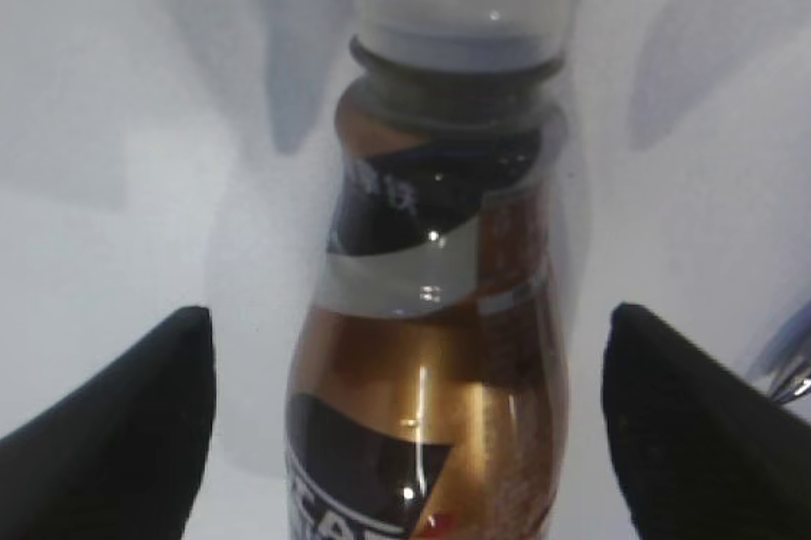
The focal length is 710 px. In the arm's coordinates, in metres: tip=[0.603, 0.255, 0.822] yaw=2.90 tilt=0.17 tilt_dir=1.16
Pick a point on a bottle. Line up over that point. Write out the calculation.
Bottle: pixel (427, 410)
Going straight down, the gripper lands at: (410, 356)
Error right in the picture ≈ 0.003 m
Error up in the picture ≈ -0.003 m
Picture right, in the arm's axes = (cos(yaw), sin(yaw)) = (cos(2.90), sin(2.90)) = (-0.971, 0.239)
Picture up, in the arm's axes = (-sin(yaw), cos(yaw)) = (-0.239, -0.971)
Move = error right * picture right + error up * picture up = 0.003 * (-0.971, 0.239) + (-0.003) * (-0.239, -0.971) = (-0.002, 0.004) m
Goal = tip + move = (0.603, 0.255) + (-0.002, 0.004) = (0.601, 0.259) m
Length of the move = sqrt((-0.002)^2 + 0.004^2) = 0.004 m
Lined up before the move (within 0.02 m)? 0.004 < 0.02, so yes
